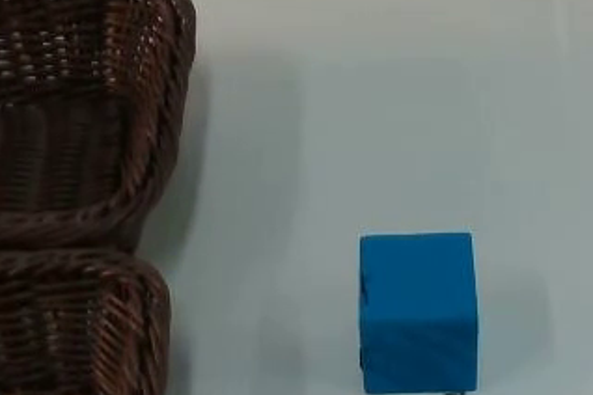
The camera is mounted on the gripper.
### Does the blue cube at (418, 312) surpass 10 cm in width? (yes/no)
no

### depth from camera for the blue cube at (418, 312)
about 45.3 cm

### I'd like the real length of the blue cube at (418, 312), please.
about 6.8 cm

